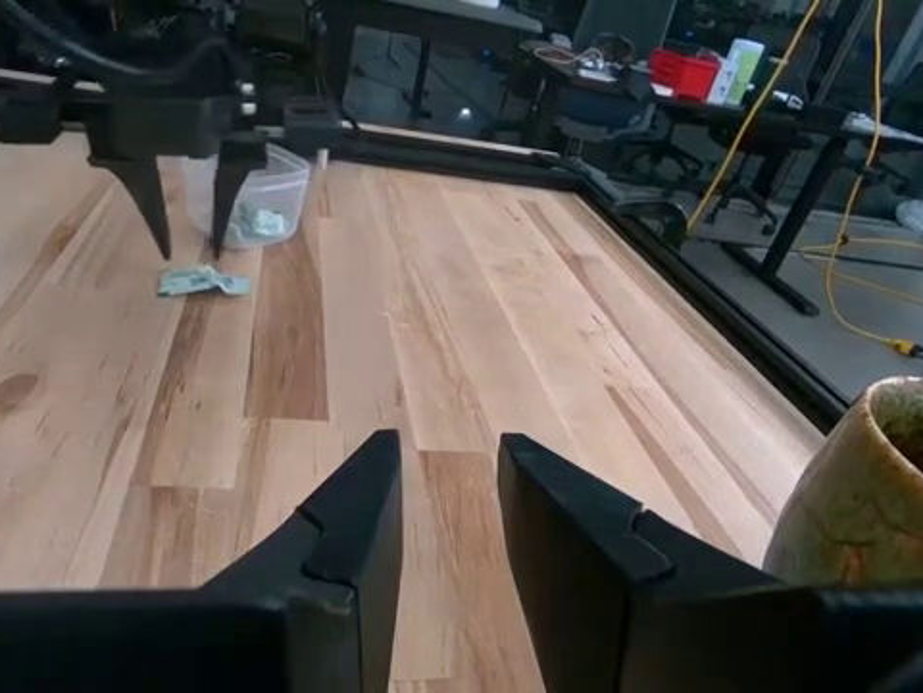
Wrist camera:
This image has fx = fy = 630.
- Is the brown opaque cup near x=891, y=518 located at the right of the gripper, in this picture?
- Yep.
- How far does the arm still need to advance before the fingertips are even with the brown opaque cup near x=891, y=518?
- 56 mm.
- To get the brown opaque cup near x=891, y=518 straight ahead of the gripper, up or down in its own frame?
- Down.
